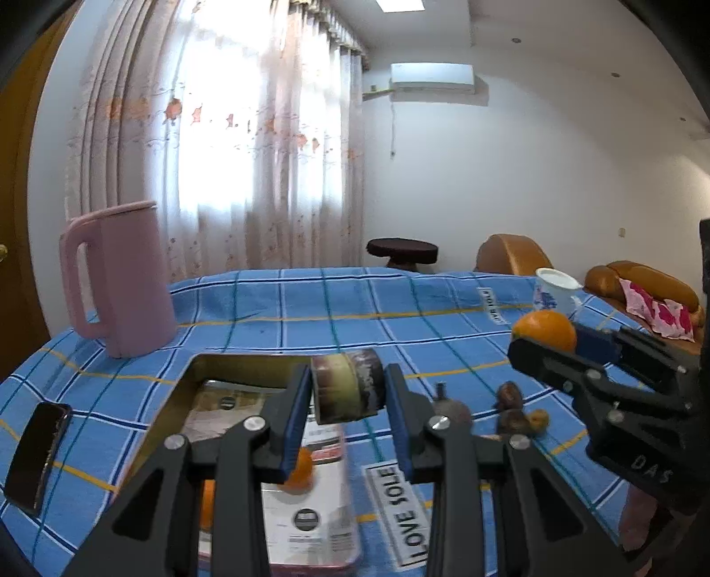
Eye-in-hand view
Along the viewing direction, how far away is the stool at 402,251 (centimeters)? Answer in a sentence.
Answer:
The distance from the camera to the stool at 402,251 is 208.7 cm.
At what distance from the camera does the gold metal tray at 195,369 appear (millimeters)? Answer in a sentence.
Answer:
Along the camera's viewing axis, the gold metal tray at 195,369 is 247 mm out.
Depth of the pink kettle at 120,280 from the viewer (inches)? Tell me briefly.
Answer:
The pink kettle at 120,280 sits 10.7 in from the camera.
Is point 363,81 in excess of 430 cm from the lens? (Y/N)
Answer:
N.
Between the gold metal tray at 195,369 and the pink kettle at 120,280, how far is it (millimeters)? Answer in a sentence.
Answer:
Measured point to point, the pink kettle at 120,280 and the gold metal tray at 195,369 are 181 mm apart.
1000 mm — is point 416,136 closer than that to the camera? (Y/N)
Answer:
N.
